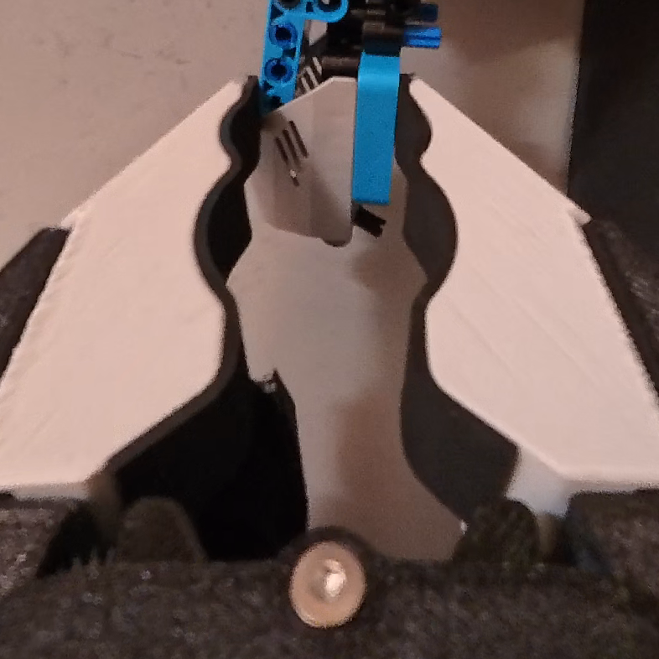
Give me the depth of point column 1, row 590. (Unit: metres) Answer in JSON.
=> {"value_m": 0.063}
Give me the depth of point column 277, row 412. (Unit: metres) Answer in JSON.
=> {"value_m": 0.182}
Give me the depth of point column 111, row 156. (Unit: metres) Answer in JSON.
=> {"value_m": 0.204}
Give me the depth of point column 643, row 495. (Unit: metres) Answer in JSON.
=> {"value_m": 0.068}
